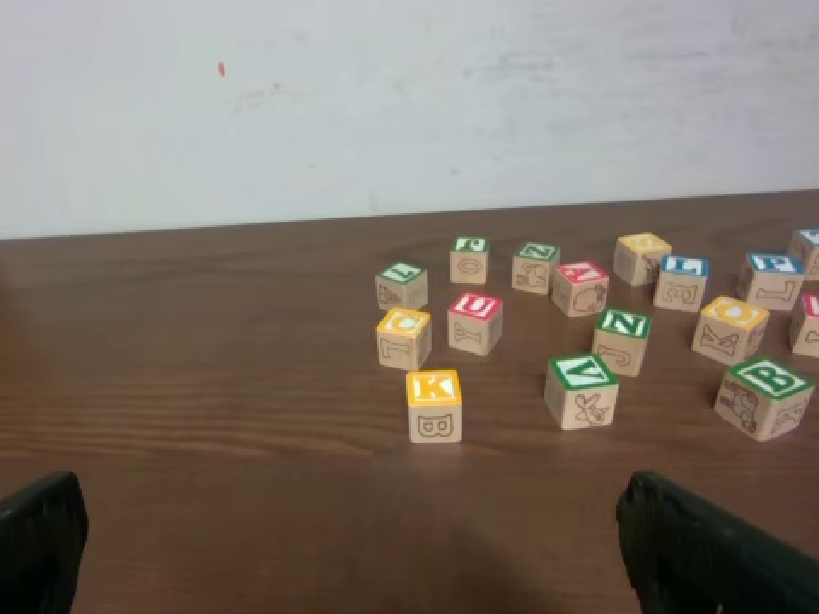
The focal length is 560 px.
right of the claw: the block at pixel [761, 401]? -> yes
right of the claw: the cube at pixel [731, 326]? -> yes
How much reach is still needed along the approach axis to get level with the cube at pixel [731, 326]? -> Close to 22.9 cm.
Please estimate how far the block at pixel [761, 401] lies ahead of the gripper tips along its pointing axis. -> Looks like 16.7 cm.
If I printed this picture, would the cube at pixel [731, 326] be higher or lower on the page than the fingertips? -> The cube at pixel [731, 326] is higher in the picture.
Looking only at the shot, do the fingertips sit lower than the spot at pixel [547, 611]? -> No.
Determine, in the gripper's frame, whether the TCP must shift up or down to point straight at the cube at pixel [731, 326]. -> Move the gripper down.
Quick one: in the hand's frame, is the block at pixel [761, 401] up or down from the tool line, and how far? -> Move 9.9 cm down.
